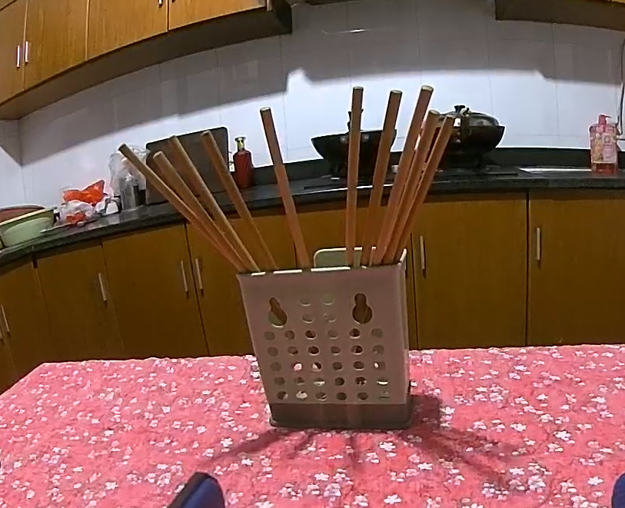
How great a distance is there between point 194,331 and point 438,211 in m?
0.941

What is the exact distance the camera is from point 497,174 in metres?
1.484

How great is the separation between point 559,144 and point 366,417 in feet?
6.174

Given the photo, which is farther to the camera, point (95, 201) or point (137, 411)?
point (95, 201)

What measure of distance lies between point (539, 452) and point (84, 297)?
5.883 feet

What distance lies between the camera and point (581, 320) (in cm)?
142.1

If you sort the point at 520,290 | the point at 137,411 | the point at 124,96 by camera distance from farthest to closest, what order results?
the point at 124,96 > the point at 520,290 > the point at 137,411

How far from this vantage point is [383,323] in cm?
35.7

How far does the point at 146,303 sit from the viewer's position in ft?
5.516

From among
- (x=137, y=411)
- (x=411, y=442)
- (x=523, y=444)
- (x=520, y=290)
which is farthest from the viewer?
(x=520, y=290)

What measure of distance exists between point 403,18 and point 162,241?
133.7 cm

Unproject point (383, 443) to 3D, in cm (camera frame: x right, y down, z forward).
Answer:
(5.5, 15.2, 35.6)

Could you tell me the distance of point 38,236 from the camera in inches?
77.73

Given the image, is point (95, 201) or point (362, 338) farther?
point (95, 201)

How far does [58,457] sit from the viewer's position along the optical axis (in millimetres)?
389

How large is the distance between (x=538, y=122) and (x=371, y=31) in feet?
2.700

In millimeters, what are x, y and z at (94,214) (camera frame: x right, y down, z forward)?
(-1070, -230, 2141)

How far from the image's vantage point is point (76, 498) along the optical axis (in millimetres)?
324

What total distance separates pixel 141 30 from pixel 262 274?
1777mm

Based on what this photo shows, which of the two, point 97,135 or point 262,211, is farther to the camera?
point 97,135

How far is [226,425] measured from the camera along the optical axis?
420mm

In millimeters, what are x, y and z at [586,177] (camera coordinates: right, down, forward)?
(885, -293, 1375)

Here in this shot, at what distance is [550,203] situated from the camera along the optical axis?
1.375 m
